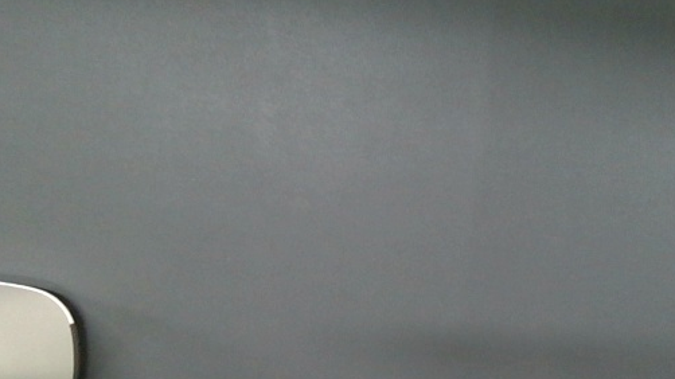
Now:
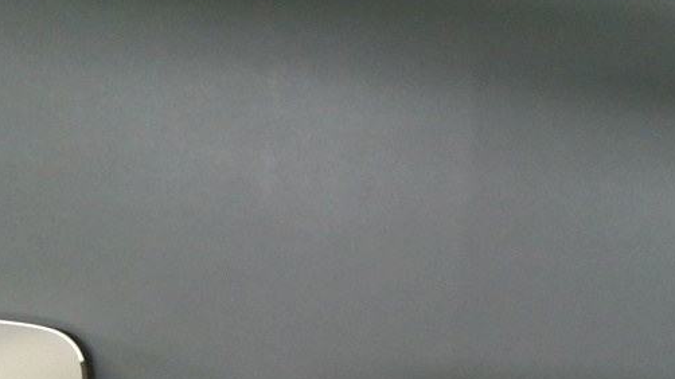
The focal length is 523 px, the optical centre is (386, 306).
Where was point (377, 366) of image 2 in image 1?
[383, 330]
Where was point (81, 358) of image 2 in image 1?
[71, 320]
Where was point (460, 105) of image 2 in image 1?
[476, 46]
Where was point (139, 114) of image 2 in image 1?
[124, 55]
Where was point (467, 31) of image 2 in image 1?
out of view
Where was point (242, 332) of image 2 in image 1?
[241, 294]
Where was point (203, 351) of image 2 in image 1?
[200, 314]
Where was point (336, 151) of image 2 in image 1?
[340, 97]
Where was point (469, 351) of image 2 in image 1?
[481, 315]
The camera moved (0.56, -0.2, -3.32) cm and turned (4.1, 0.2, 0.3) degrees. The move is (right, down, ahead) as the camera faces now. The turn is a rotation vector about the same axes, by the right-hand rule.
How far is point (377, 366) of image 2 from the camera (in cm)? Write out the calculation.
Same point in image 1: (383, 330)
Lens distortion: small
With the camera's turn undone = (383, 330) rotated by (-4.1, -0.2, -0.3) degrees = (381, 368)
Disparity in x = 381 - 377 = 4 px, too small to triangulate
Estimated depth ≈ 58.1 cm
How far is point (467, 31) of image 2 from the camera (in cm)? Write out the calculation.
Same point in image 1: out of view, so can't triangulate
Estimated depth ≈ 53.3 cm
